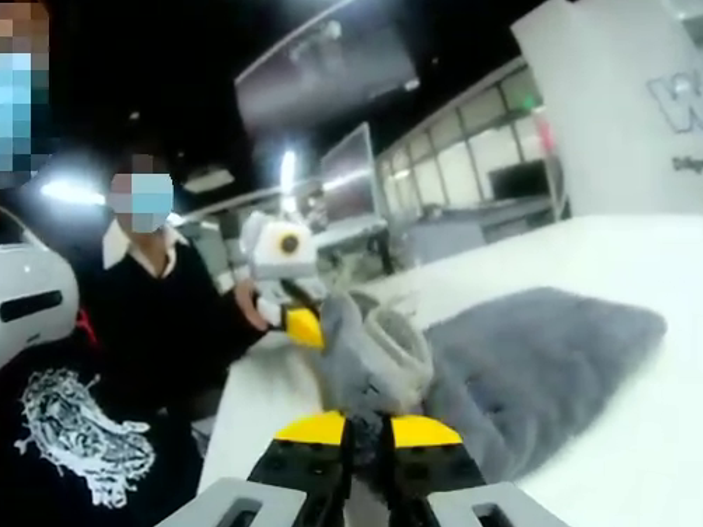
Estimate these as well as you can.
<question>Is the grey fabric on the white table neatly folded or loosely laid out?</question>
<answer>The grey fabric is lying loosely on the table, with part of it bunched up.</answer>
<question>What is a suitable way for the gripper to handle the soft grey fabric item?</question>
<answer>Pinch a fold gently and lift slowly.</answer>
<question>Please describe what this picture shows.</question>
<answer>A wrist-camera view shows a black gripper with yellow parts at a grey cloth on a white table, with another robotic gripper nearby and masked people standing to the left in an indoor space.</answer>
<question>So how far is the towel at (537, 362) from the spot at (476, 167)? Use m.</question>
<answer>roughly 4.512 m</answer>
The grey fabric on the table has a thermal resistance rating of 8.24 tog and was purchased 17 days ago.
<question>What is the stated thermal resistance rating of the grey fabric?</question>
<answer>8.24 tog</answer>
